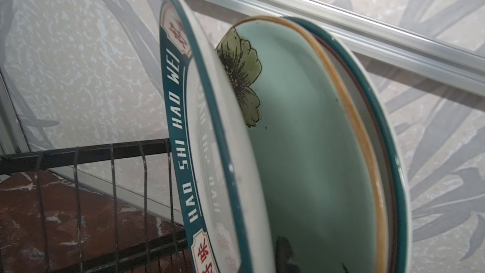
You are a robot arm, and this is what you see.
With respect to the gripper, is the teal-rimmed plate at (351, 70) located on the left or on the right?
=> That's right.
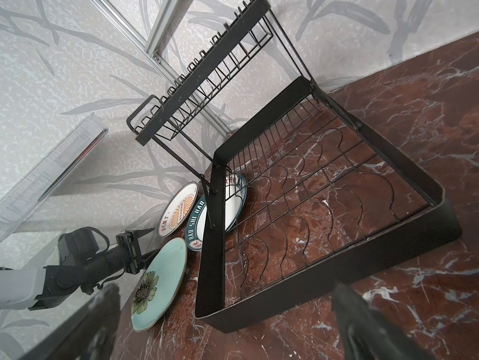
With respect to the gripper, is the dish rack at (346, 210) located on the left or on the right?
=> That's right.
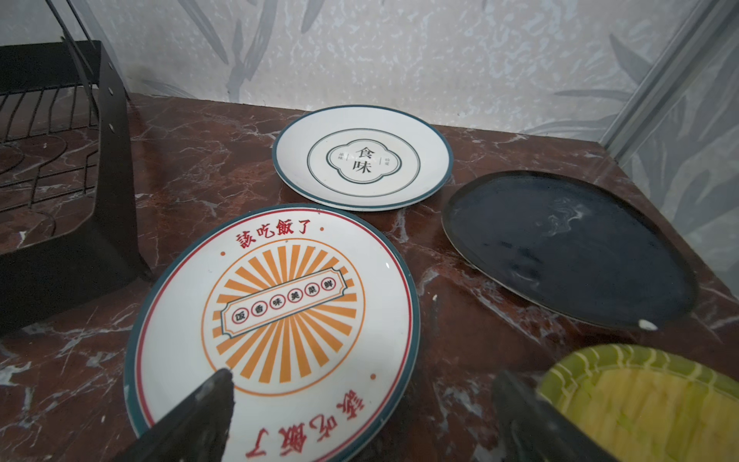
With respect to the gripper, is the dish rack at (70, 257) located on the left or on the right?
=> That's left.
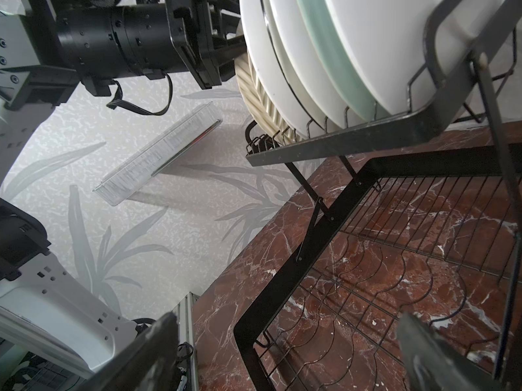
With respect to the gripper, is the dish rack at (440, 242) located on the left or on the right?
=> That's right.
